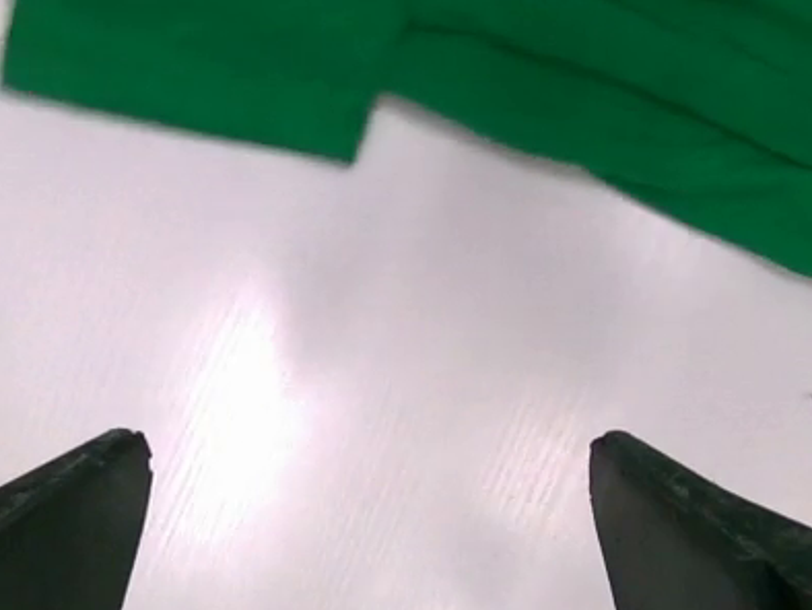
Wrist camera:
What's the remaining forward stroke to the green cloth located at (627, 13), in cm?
25.7 centimetres from the fingertips.
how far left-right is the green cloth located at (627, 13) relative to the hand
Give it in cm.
10.8 centimetres right, approximately.
